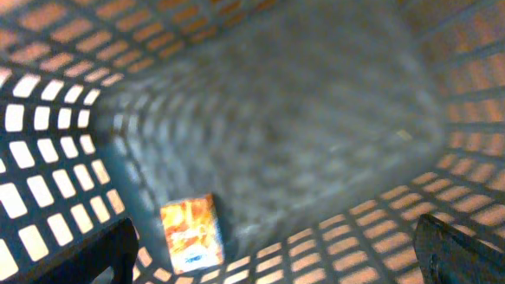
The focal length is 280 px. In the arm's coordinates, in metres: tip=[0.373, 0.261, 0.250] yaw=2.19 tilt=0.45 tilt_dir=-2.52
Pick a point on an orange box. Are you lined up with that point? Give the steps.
Orange box: at (189, 219)
Where the gripper would land: (276, 162)
Offset right in the image ≈ -0.091 m
Offset up in the image ≈ -0.059 m
Image right, in the arm's axes = (cos(yaw), sin(yaw)) = (cos(2.19), sin(2.19)) = (-0.580, 0.814)
Image up, in the arm's axes = (-sin(yaw), cos(yaw)) = (-0.814, -0.580)
Move = offset right · image right + offset up · image up = -0.091 · (-0.580, 0.814) + (-0.059) · (-0.814, -0.580) = (0.101, -0.040) m
New position = tip + move = (0.373, 0.261) + (0.101, -0.040) = (0.474, 0.221) m
Length of the move = √(0.101² + (-0.040)²) = 0.109 m
Lined up (within 0.02 m)? 0.109 ≥ 0.02, so no
